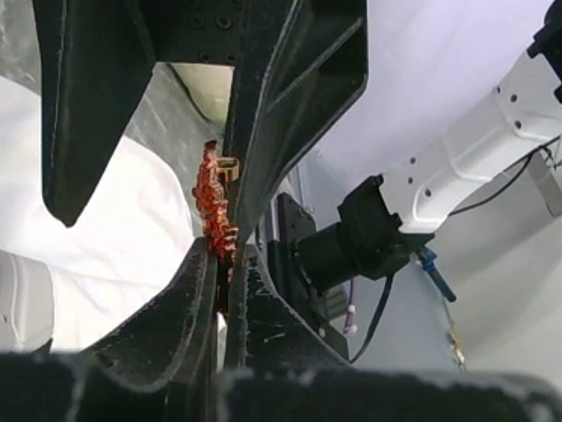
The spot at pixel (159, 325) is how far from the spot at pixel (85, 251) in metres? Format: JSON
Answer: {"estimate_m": 0.330}
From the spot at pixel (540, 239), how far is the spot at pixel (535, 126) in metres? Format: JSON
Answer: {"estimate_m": 0.918}
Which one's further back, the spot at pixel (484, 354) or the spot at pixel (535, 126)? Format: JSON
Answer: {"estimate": "spot at pixel (484, 354)"}
